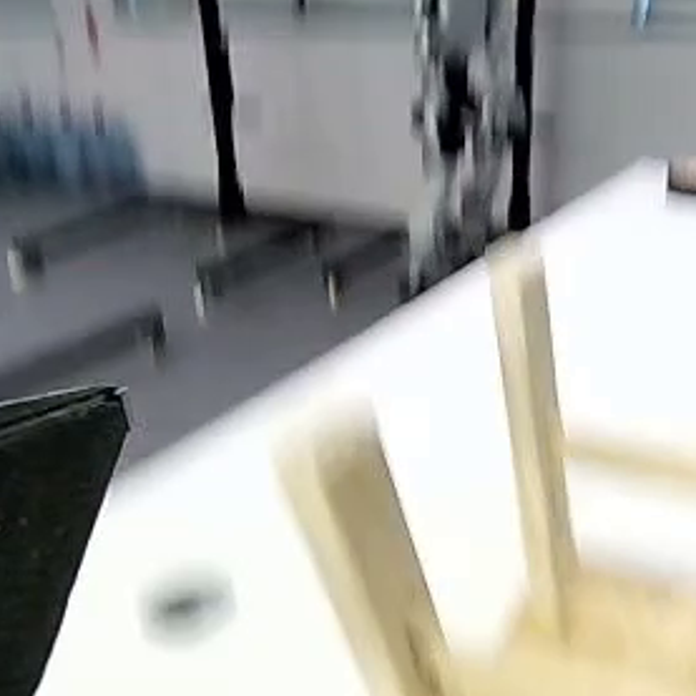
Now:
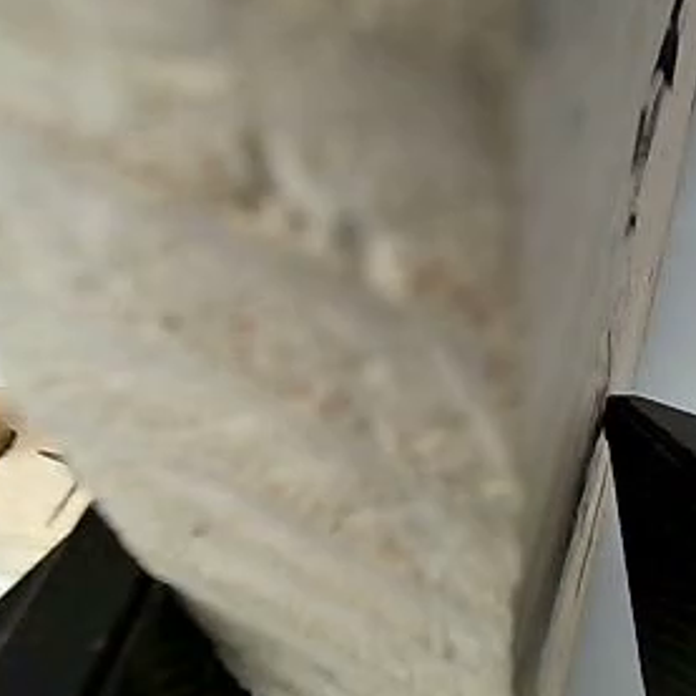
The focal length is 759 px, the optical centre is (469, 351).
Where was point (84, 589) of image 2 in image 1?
moved
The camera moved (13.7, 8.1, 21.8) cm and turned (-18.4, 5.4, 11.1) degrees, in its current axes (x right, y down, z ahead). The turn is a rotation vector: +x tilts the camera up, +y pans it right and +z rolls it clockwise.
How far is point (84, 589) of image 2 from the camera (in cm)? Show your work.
Same point in image 1: it moved, so can't triangulate
Depth by eye: about 6.0 cm
